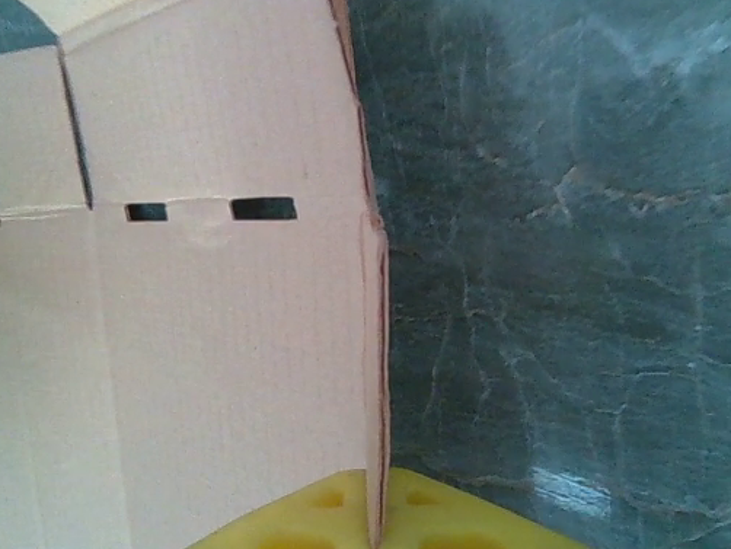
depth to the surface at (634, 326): 11.3cm
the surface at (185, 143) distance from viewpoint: 14.3cm
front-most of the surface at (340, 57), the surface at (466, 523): The surface at (466, 523)
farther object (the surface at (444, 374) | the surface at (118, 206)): The surface at (118, 206)
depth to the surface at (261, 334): 14.5cm
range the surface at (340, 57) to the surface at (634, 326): 8.3cm
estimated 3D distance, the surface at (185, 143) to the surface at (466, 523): 11.2cm
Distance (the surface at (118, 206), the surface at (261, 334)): 5.4cm
